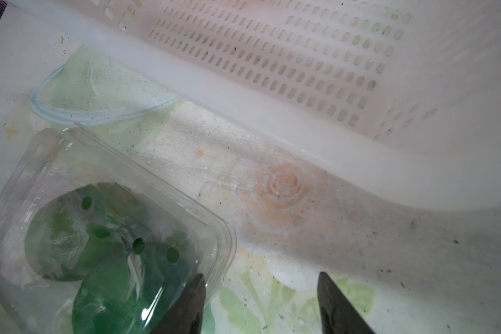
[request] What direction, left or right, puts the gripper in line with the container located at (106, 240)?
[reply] Left.
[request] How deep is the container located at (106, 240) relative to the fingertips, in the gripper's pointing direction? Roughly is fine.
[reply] 4 centimeters.
